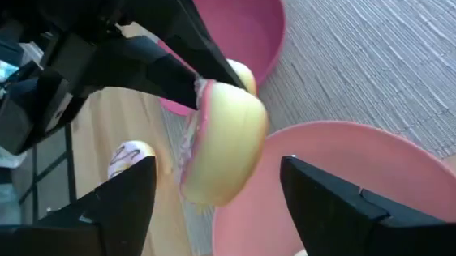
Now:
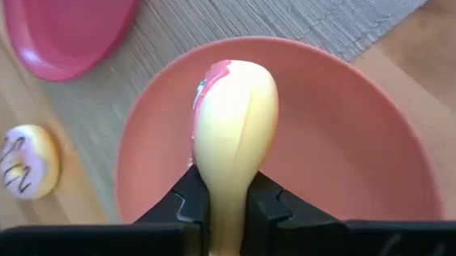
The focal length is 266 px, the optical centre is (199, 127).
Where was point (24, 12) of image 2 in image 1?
hidden
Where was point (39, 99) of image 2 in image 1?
[154, 125]
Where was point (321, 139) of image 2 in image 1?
hidden
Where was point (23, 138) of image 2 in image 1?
[138, 151]
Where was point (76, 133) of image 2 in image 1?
[179, 159]
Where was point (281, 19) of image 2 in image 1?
[381, 116]
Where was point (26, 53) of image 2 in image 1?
hidden
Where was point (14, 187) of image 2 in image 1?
hidden
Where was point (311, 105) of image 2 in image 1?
[399, 185]
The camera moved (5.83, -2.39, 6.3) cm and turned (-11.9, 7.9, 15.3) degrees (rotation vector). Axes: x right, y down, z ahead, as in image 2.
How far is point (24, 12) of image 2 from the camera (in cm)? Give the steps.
Match in image 1: hidden, so can't triangulate
Estimated depth ≈ 28.7 cm
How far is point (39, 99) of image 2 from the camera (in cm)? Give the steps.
Match in image 1: (154, 125)
Lens distortion: small
Corrected for the turn = (154, 125) rotated by (11.9, -7.9, -15.3) degrees = (108, 86)
Shift in x = 108 - 39 = 69 px
Pixels from centre = 108 - 199 = -91 px
Depth = (focal length × move right - pixels from centre × move ahead) / shift = (266 × 5.83 - (-91) × 6.3) / 69 = (1550.78 - (-573.3)) / 69 = 2124.08 / 69 = 30.8 cm
